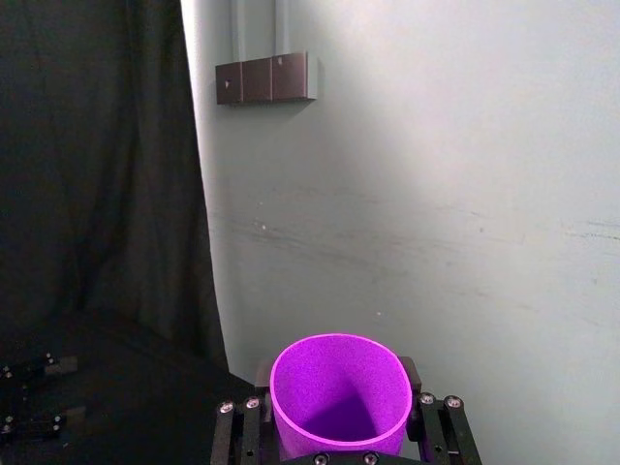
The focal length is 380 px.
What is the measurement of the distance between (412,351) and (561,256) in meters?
0.328

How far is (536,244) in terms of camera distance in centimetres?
60.2

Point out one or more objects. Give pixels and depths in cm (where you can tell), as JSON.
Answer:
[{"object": "cup", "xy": [338, 387]}, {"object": "socket plate", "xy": [266, 77], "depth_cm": 80.7}]

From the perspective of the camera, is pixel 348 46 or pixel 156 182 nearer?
pixel 348 46

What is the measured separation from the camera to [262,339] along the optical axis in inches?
40.39

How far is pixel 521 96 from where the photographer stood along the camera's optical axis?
0.576 metres

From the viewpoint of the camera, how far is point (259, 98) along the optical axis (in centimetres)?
83.2

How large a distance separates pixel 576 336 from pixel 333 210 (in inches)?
18.77

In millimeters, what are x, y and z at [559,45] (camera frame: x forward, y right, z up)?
(539, 356, 269)

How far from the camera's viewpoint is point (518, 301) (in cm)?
63.3

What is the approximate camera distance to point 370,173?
74.7 cm

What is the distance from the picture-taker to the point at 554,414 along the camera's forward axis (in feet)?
2.083

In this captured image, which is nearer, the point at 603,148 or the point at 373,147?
the point at 603,148

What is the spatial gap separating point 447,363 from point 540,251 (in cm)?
27.5

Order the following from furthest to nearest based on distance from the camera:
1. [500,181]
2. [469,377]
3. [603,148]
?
[469,377] → [500,181] → [603,148]

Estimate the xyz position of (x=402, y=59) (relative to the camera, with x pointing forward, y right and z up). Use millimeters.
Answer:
(671, 165, 307)

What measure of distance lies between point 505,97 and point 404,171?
200 millimetres

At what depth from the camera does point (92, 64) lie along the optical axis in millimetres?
812
